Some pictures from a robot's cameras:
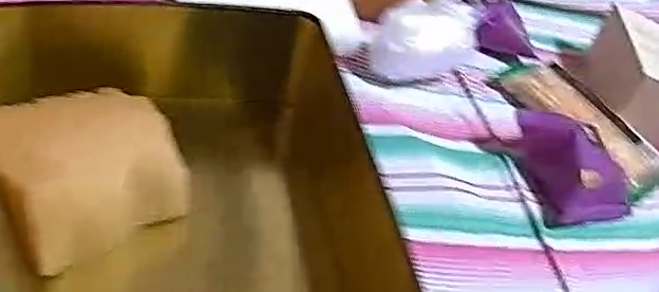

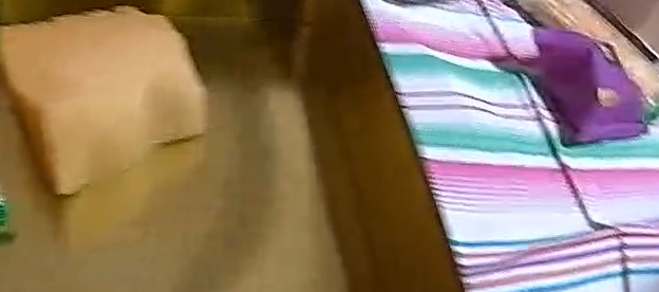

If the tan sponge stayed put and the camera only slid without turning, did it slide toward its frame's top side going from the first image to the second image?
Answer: no
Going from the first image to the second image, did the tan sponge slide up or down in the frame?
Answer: up
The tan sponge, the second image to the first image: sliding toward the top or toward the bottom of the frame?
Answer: toward the bottom
